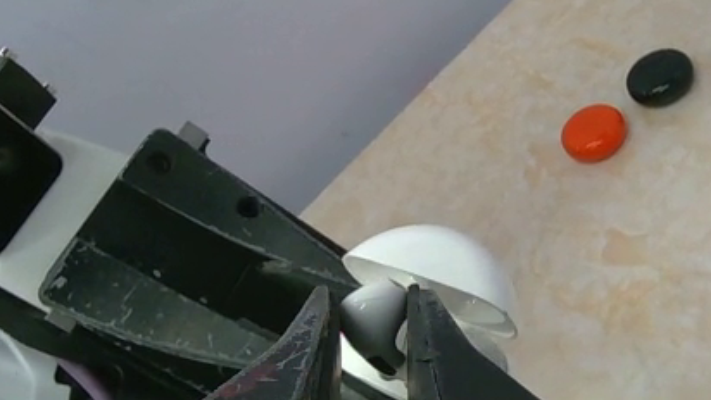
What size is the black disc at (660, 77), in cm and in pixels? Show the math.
True span ≈ 4.7 cm
Edges: (627, 77), (692, 77)
Span in the image = 692 - 627 = 65 px
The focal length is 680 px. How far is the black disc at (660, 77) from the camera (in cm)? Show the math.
Depth = focal length · true span / span in the image = 680 · 4.7 / 65 = 49.2 cm
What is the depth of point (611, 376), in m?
0.406
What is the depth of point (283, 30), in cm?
67.8
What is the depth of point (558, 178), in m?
0.526
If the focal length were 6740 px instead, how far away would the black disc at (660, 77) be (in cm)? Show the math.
Depth = focal length · true span / span in the image = 6740 · 4.7 / 65 = 487.4 cm
